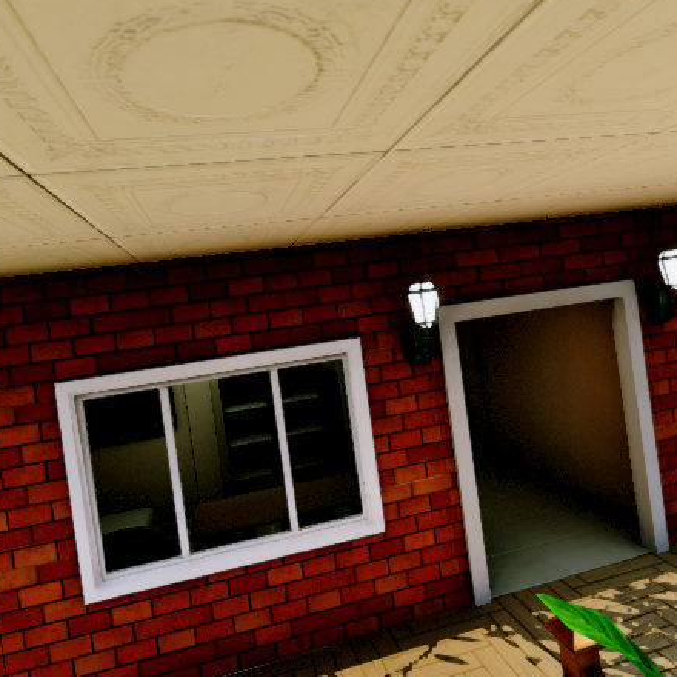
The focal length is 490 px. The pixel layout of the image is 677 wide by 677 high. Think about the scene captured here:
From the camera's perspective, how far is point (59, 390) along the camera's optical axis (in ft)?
10.0

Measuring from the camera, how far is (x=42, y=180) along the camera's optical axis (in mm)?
1294

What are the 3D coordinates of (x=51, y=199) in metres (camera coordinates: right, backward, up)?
(-0.89, -1.48, 0.44)

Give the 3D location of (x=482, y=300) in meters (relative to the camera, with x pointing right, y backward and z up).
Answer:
(1.09, -3.78, 0.30)

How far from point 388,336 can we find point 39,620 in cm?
289

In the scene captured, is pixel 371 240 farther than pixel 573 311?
No

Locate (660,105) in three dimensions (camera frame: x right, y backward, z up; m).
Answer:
(0.93, -1.41, 0.67)

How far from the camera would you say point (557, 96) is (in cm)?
121

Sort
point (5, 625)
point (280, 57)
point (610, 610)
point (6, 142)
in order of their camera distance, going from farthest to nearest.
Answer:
point (610, 610) → point (5, 625) → point (6, 142) → point (280, 57)

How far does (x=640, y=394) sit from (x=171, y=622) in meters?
3.90

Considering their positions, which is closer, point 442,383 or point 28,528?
point 28,528

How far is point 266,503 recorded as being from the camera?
4.15 m

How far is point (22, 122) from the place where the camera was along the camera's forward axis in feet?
3.06

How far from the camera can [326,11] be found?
0.72 meters

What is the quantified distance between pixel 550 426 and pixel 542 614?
2.44m

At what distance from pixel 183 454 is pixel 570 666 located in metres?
5.09

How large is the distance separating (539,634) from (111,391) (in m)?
3.25

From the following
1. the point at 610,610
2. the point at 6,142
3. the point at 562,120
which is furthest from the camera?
the point at 610,610

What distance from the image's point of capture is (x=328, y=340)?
3503 millimetres

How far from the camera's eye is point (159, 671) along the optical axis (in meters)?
3.31

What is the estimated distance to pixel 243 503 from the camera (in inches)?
166

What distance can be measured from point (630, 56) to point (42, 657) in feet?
13.6

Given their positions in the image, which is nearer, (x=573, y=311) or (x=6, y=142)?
(x=6, y=142)
